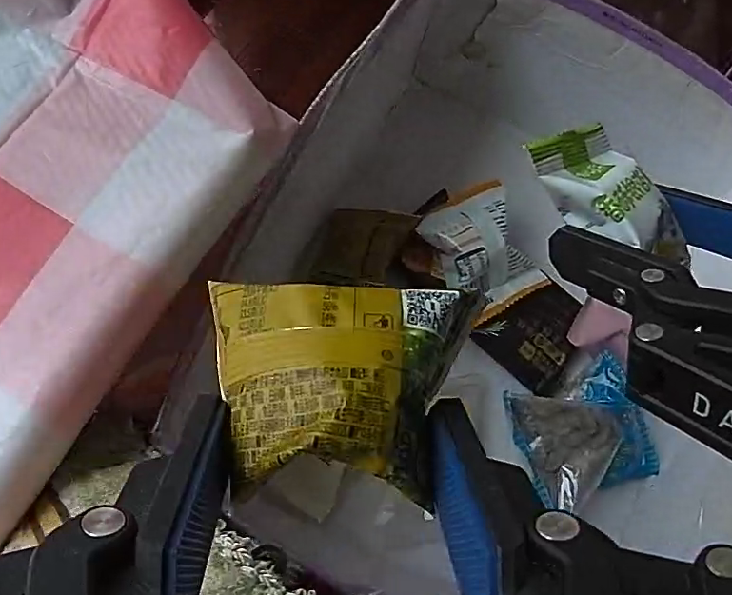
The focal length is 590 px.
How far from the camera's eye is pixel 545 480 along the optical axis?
0.915 feet

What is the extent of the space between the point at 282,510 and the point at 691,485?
0.699ft

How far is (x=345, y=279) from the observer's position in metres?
0.306

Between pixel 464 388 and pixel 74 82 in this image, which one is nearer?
pixel 74 82

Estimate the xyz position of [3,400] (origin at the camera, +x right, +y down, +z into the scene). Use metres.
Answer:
(-0.103, 0.031, 0.144)

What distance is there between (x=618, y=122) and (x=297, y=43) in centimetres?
84.4

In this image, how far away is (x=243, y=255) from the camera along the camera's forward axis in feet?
0.690

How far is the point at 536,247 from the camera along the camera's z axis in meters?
0.355

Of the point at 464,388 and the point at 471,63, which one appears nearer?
the point at 464,388

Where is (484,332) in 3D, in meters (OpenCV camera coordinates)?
(0.064, 0.019, 0.314)

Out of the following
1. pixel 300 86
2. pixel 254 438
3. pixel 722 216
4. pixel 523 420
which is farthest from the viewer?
pixel 300 86

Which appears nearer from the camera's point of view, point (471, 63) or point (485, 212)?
point (485, 212)

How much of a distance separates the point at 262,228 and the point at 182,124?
0.170ft

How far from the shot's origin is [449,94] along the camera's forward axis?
0.387 meters

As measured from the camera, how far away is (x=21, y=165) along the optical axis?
0.568 feet

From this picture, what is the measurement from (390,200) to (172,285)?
19.9 cm

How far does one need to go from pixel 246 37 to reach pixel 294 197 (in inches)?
36.40

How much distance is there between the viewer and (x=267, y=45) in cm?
103.3

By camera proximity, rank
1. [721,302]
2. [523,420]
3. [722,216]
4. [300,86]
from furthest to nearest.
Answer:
[300,86]
[523,420]
[722,216]
[721,302]

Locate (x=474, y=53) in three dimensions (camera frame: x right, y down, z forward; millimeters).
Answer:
(72, -156, 353)

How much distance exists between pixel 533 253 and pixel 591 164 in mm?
168

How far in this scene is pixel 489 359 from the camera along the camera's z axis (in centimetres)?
32.0

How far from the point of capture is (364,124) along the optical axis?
1.050 feet
